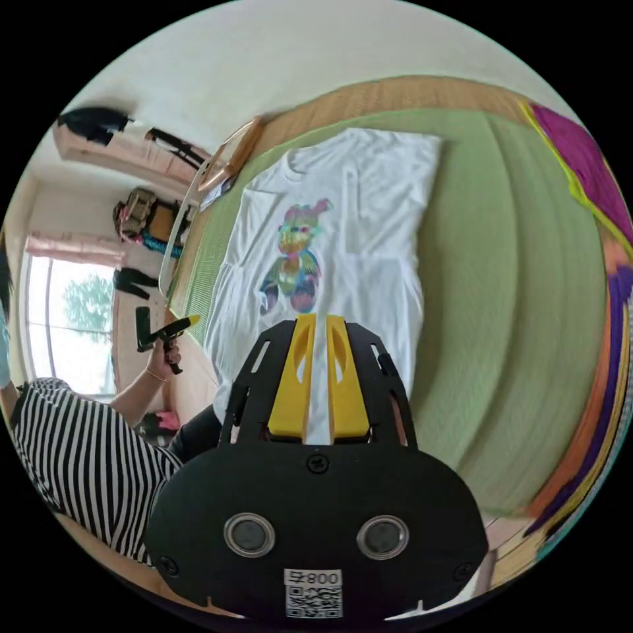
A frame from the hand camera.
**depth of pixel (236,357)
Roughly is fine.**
~16 inches

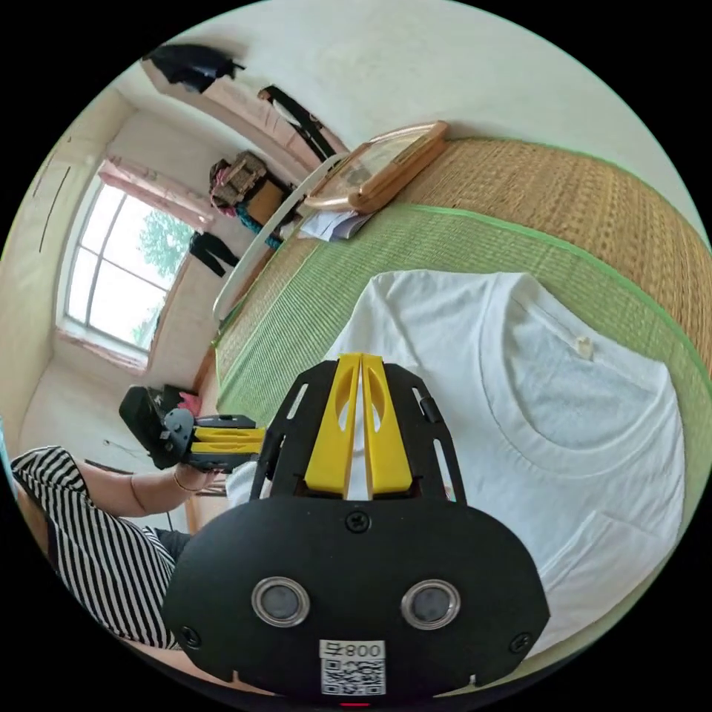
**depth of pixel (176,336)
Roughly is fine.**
~94 inches

